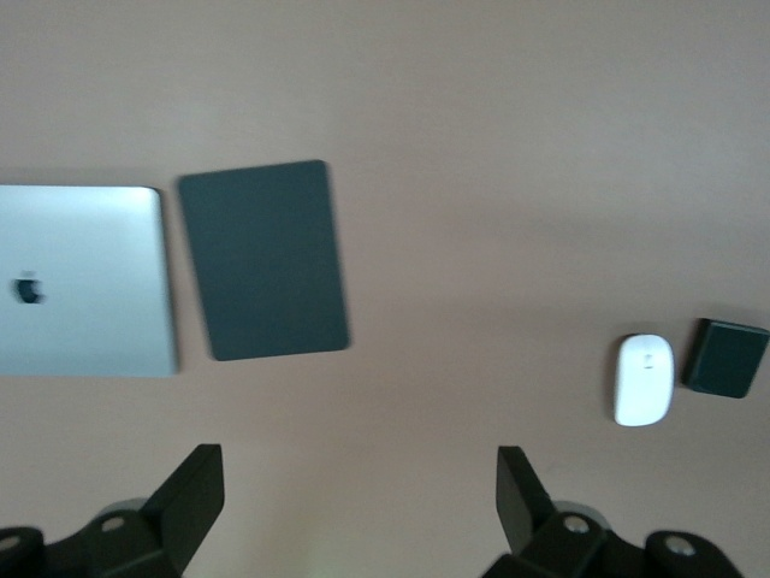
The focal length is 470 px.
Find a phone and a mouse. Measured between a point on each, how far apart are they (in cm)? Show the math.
Phone: at (728, 357), depth ≈ 52.6 cm
Mouse: at (644, 379), depth ≈ 51.7 cm
Gap in the image plane ≈ 10.4 cm
Depth gap = 52.6 − 51.7 = 0.9 cm
Straight-line distance = √(gap in the image plane² + depth gap²) = √(10.4² + 0.9²) = 10.4 cm
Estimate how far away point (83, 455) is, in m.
0.561
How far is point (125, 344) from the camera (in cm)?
51.7
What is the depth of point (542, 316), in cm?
52.2
